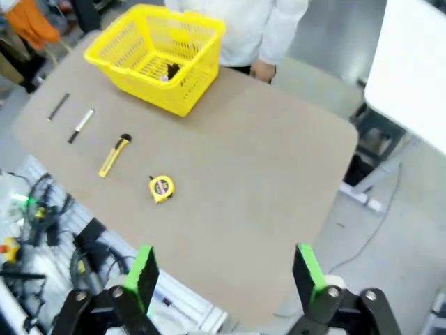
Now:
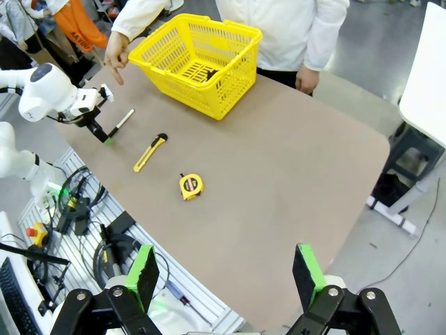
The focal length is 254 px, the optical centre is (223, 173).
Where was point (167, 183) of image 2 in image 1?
[136, 186]
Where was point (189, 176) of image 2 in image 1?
[159, 178]
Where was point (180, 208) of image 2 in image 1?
[153, 211]
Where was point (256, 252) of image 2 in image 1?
[234, 249]
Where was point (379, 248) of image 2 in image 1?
[346, 226]
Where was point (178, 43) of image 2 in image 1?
[136, 37]
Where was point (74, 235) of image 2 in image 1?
[47, 246]
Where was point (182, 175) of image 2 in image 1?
[151, 178]
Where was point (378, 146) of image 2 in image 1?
[346, 134]
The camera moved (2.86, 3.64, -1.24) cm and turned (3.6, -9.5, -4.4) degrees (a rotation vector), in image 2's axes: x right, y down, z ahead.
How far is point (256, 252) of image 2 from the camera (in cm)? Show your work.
Match in image 1: (234, 249)
Lens distortion: small
Without the rotation = (234, 249) rotated by (-3.6, 9.5, 4.4) degrees = (271, 271)
Parallax in y = 271 - 252 = 19 px
Pixels from centre = 271 - 173 = 98 px
Depth = (focal length × move down - pixels from centre × move ahead) / parallax = (254 × 3.64 - 98 × (-1.24)) / 19 = (924.56 - (-121.52)) / 19 = 1046.08 / 19 = 55.1 cm
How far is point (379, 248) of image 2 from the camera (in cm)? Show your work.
Match in image 1: (346, 226)
Lens distortion: too large to triangulate
Depth by eye ≈ 130.6 cm
